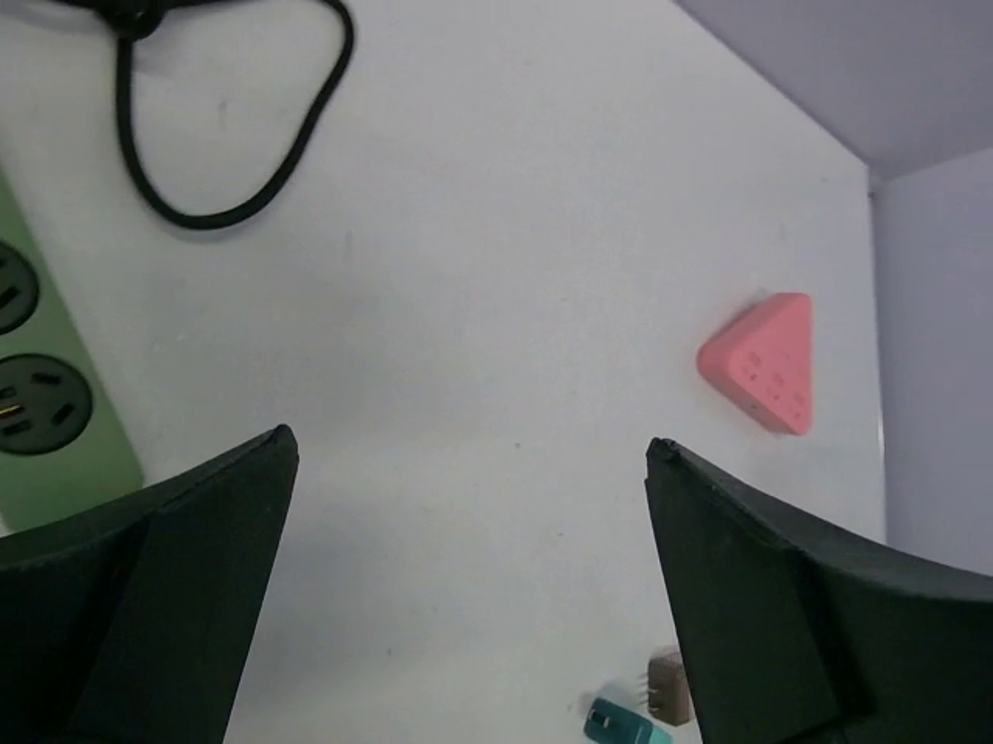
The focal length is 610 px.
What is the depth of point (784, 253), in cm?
64.4
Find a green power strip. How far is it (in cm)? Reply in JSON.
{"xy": [67, 456], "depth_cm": 22.2}
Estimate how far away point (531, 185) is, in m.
0.420
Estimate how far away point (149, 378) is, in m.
0.267
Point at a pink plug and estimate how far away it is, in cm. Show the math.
Position in the image: (761, 360)
Edges: (754, 307), (754, 419)
Span in pixels = 419 − 307 = 112 px
True span ≈ 10.2 cm
Distance from the camera = focal length × true span ÷ span in pixels = 610 × 10.2 ÷ 112 = 55.6 cm
